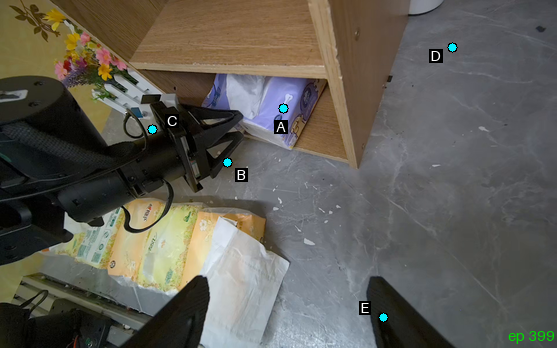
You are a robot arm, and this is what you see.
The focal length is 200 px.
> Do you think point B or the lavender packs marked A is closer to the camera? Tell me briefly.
Looks like the lavender packs marked A.
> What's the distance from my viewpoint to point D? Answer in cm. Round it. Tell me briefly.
The camera is 29 cm from point D.
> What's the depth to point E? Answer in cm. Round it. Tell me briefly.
It's roughly 8 cm from the lens.
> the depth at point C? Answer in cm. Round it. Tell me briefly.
It's about 24 cm away.
